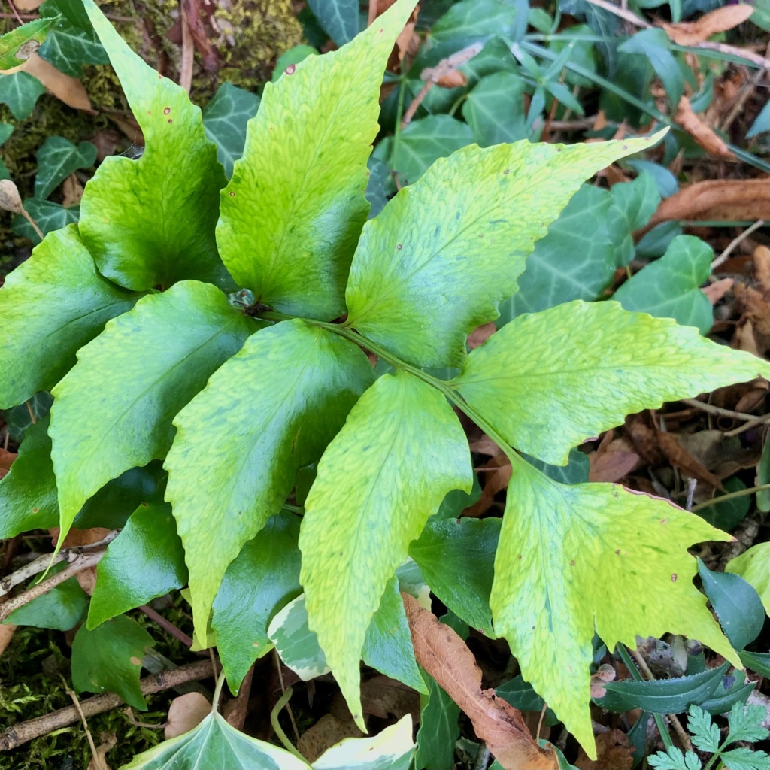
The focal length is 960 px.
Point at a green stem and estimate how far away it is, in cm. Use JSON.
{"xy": [280, 729], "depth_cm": 30.7}
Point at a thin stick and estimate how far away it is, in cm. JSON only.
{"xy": [716, 410], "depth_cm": 38.3}
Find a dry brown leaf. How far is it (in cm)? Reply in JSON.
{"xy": [707, 25], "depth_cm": 41.0}
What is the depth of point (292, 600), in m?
0.290
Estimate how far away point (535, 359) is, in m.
0.267
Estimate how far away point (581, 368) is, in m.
0.262
